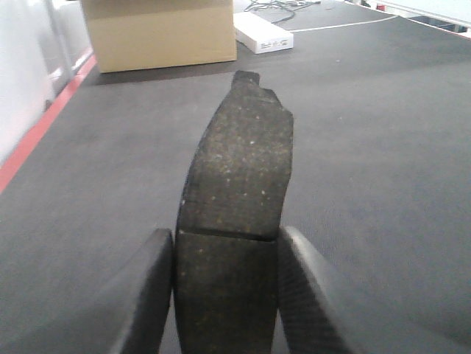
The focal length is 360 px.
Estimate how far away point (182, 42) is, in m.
1.132
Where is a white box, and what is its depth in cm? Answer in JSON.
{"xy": [260, 36], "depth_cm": 123.6}
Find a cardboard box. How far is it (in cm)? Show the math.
Position in the image: (135, 33)
Edges: (90, 36), (234, 36)
Apparent span = 234 - 90 = 144 px
Real span ≈ 43.4 cm
Distance from the camera = focal length * real span / apparent span = 360 * 43.4 / 144 = 108.5 cm
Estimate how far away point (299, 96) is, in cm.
86.8
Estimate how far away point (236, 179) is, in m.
0.119
